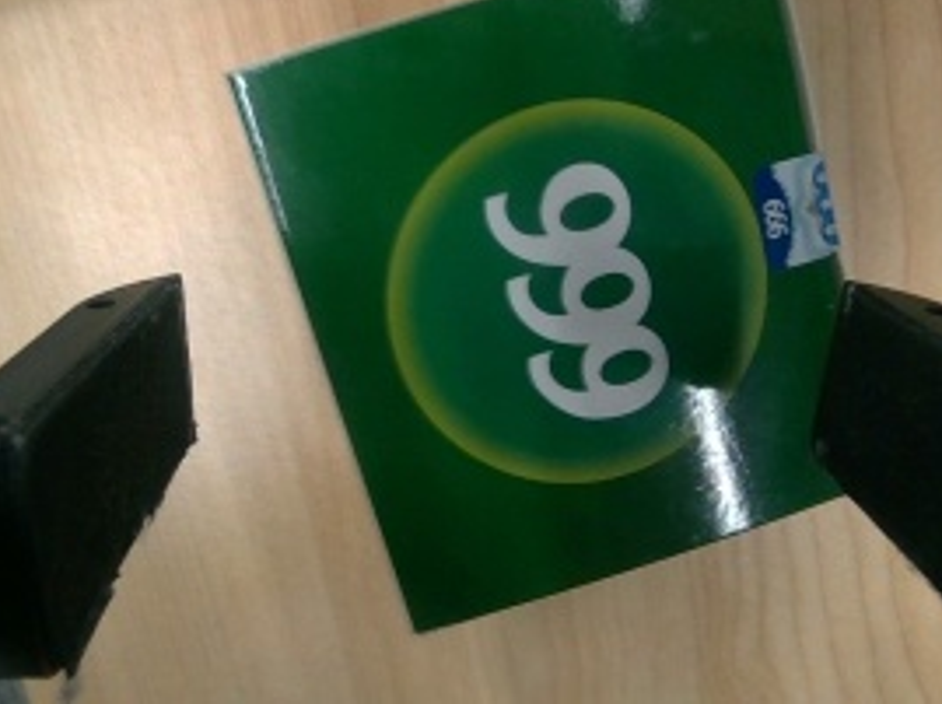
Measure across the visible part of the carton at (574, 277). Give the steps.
Physical span ≈ 7.4 cm
Edges: (327, 353), (829, 201)
Span in the image = √((829 − 327)² + (353 − 201)²) = 525 px
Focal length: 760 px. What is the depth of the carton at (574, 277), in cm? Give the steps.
Depth = focal length × physical span ÷ span in the image = 760 × 7.4 ÷ 525 = 10.7 cm
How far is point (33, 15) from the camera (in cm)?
16.5
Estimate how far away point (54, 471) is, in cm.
6.7
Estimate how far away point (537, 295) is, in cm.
10.6
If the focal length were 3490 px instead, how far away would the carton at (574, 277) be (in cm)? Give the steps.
Depth = focal length × physical span ÷ span in the image = 3490 × 7.4 ÷ 525 = 49.2 cm
